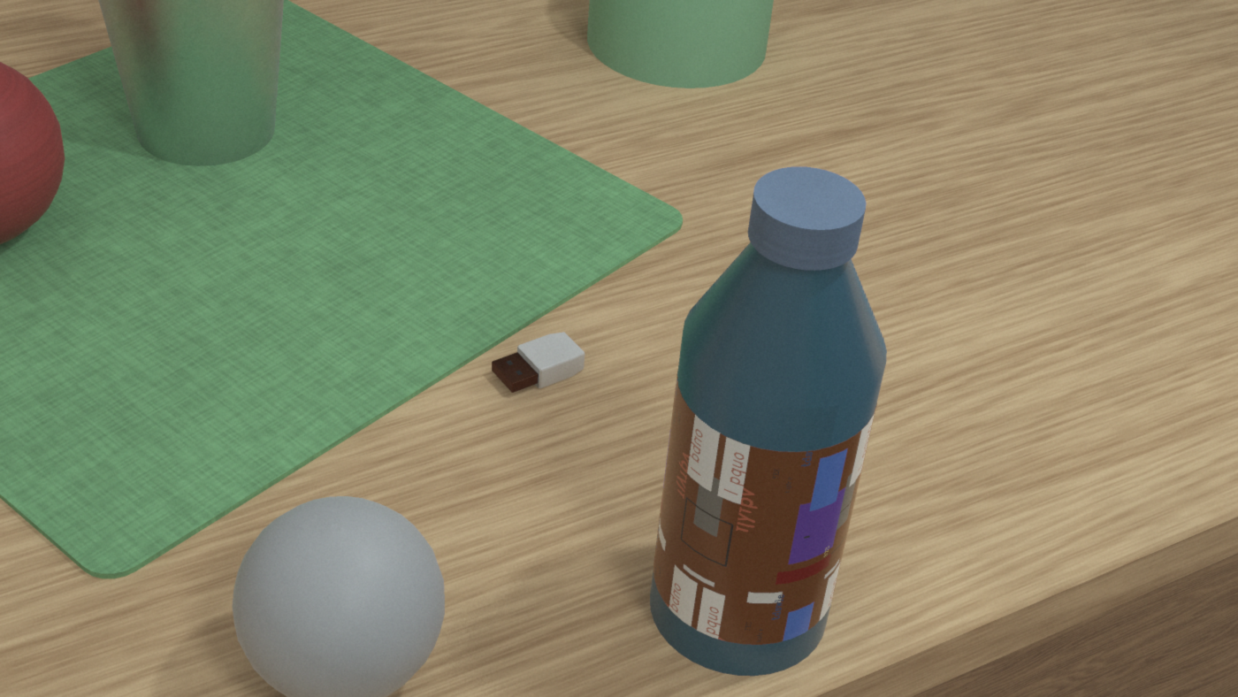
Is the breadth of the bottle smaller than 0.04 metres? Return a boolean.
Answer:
false
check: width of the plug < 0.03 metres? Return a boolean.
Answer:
true
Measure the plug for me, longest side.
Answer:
0.033 metres
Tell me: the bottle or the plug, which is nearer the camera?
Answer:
the bottle
